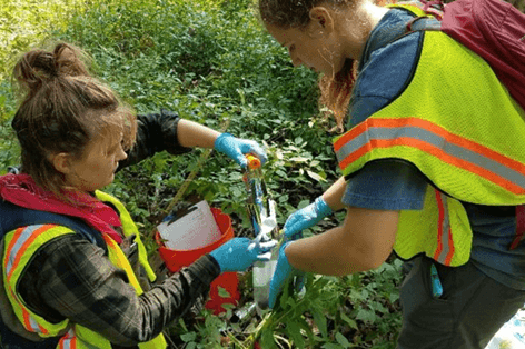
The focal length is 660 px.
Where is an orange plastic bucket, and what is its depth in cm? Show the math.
Position in the image: (196, 253)
Edges: (157, 232), (235, 305)
Apparent span = √((235 − 157)² + (305 − 232)²) = 107 px
True span ≈ 33.2 cm
Depth = focal length × true span ÷ apparent span = 660 × 33.2 ÷ 107 = 204.8 cm
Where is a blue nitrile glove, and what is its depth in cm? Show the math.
Position in the image: (241, 253)
Edges: (214, 258), (277, 242)
Apparent span = √((277 − 214)² + (258 − 242)²) = 65 px
True span ≈ 16.6 cm
Depth = focal length × true span ÷ apparent span = 660 × 16.6 ÷ 65 = 168.6 cm
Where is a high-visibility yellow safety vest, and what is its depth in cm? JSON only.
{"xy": [463, 158], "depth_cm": 123.8}
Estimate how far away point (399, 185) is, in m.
1.214
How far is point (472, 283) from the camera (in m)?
1.451
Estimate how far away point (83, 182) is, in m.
1.524
